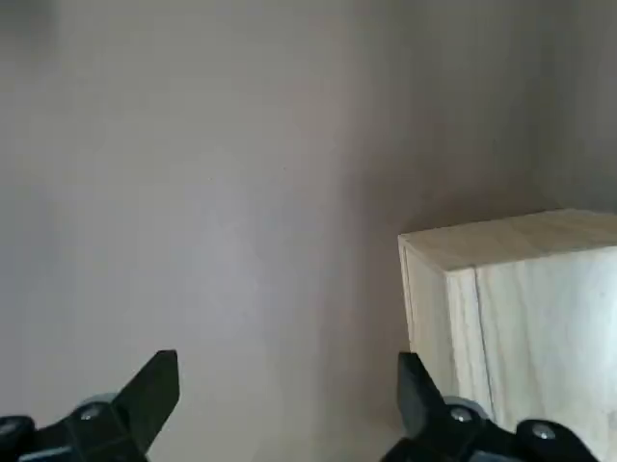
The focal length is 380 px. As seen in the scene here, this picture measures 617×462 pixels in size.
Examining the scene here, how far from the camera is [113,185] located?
1.791ft

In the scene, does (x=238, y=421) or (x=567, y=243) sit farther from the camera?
(x=238, y=421)

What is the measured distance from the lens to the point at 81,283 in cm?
57.1

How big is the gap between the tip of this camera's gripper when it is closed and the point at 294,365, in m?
0.464

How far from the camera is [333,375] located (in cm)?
59.7

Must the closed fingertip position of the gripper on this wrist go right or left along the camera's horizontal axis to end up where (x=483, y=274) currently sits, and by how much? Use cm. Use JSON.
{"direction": "right", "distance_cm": 17.2}

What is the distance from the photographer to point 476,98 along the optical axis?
1.720ft

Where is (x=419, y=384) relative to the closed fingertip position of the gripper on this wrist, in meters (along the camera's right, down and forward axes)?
(0.042, -0.005, -0.043)

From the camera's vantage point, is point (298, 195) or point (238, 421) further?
point (238, 421)

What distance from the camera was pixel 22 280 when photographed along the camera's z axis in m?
0.571

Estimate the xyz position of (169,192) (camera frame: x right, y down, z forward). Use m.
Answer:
(-0.207, -0.064, 0.548)

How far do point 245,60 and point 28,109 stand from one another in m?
0.318

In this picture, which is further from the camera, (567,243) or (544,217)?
(544,217)

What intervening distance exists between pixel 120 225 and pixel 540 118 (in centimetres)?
63.0

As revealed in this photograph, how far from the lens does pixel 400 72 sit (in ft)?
1.702

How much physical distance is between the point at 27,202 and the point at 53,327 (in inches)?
7.79

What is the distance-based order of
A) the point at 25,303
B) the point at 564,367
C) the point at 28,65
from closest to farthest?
the point at 564,367 < the point at 28,65 < the point at 25,303

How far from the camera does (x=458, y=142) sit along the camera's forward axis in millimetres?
535

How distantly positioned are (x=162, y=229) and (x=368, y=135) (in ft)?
1.093

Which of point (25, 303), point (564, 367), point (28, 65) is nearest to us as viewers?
point (564, 367)

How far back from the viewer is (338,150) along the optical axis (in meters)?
0.537

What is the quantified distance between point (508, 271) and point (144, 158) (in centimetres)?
49.0

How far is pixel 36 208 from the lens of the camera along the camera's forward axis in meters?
0.552

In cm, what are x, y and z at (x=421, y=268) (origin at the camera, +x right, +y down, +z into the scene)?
(13.2, 3.8, 44.4)

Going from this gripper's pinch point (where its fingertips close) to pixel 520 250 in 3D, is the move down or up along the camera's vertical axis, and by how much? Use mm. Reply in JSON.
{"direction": "up", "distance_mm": 36}

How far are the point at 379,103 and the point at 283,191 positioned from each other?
7.22 inches

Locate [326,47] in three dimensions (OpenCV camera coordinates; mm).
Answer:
(22, -261, 513)
